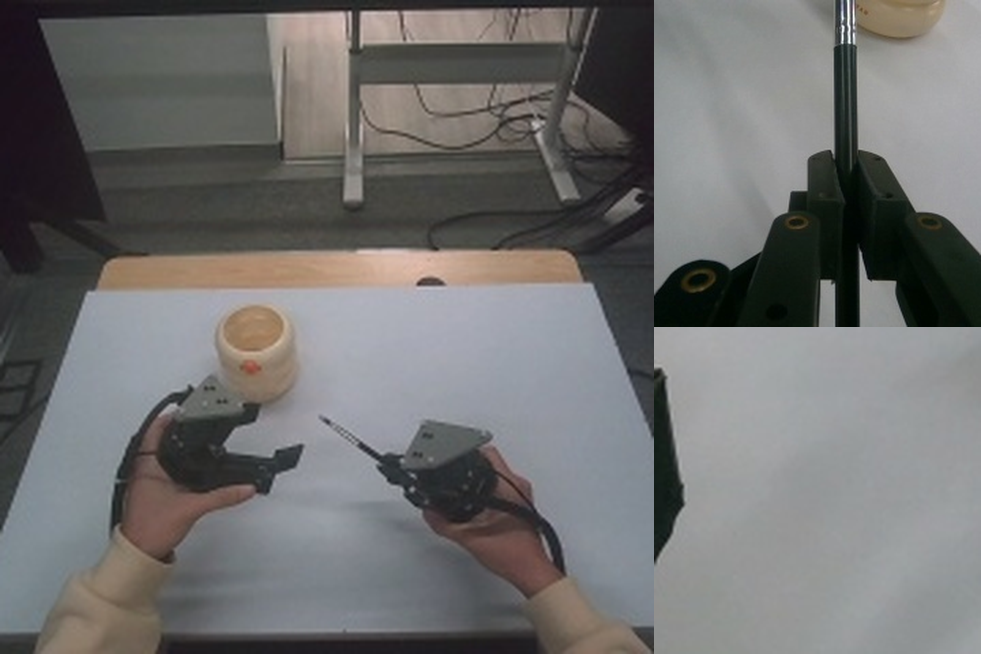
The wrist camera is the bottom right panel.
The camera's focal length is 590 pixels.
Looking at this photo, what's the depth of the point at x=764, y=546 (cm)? 22.3 cm
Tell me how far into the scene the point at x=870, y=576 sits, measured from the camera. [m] 0.221 m
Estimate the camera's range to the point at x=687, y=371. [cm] 26.1 cm
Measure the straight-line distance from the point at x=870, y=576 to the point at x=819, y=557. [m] 0.021 m
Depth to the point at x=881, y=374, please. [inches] 10.7 in
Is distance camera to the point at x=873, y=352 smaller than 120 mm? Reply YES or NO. NO
